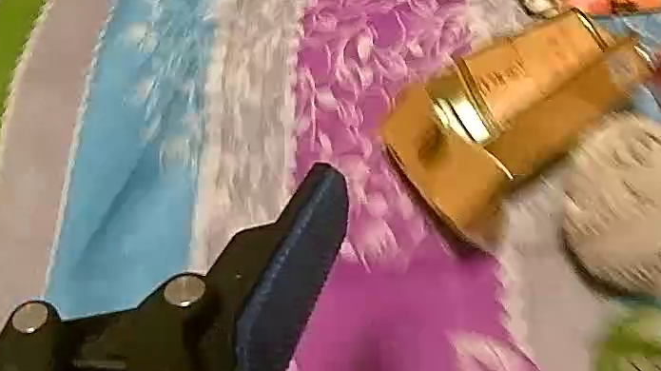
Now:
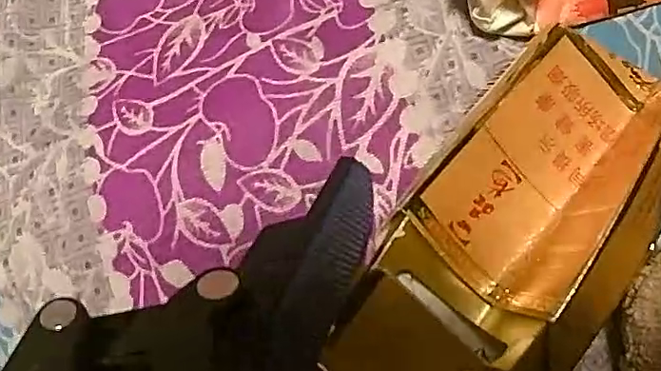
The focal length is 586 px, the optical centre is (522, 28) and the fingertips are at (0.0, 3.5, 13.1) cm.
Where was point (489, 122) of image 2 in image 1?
[515, 41]
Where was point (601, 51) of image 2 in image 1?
[591, 23]
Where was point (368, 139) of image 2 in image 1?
[452, 50]
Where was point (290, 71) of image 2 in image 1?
[417, 13]
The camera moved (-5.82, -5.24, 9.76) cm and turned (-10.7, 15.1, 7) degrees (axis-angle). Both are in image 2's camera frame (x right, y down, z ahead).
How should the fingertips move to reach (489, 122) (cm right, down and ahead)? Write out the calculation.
Same point in image 1: (515, 41)
Lens distortion: small
With the camera's turn undone = (515, 41) rotated by (10.7, -15.1, -7) degrees = (350, -61)
Disparity in y = -61 - 122 = -183 px
Pixels from centre = -61 - 28 = -89 px
Depth = (focal length * move down - pixels from centre * move ahead) / disparity = (586 * (-5.24) - (-89) * 9.76) / (-183) = (-3070.64 - (-868.64)) / (-183) = -2202 / (-183) = 12.0 cm
Right of the camera = (x - centre x) * depth / focal length = (489 - 522) * 12.0 / 586 = -0.7 cm
Down from the camera = (y - centre y) * depth / focal length = (122 - 28) * 12.0 / 586 = 1.9 cm
Offset = (right, down, depth) - fingertips = (-0.7, 1.9, 12.0) - (0.0, 3.5, 13.1) = (-0.7, -1.6, -1.1) cm
Between the fingers? maybe
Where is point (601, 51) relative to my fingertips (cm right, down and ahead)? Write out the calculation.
Same point in image 1: (591, 23)
Lens distortion: small
With the camera's turn undone = (591, 23) rotated by (10.7, -15.1, -7) degrees = (427, -88)
Disparity in x = 427 - 601 = -174 px
Pixels from centre = 427 - 522 = -95 px
Depth = (focal length * move right - pixels from centre * move ahead) / disparity = (586 * (-5.82) - (-95) * 9.76) / (-174) = (-3410.52 - (-927.2)) / (-174) = -2483.32 / (-174) = 14.3 cm
Right of the camera = (x - centre x) * depth / focal length = (601 - 522) * 14.3 / 586 = 1.9 cm
Down from the camera = (y - centre y) * depth / focal length = (51 - 28) * 14.3 / 586 = 0.6 cm
Offset = (right, down, depth) - fingertips = (1.9, 0.6, 14.3) - (0.0, 3.5, 13.1) = (1.9, -2.9, 1.2) cm
Between the fingers? no
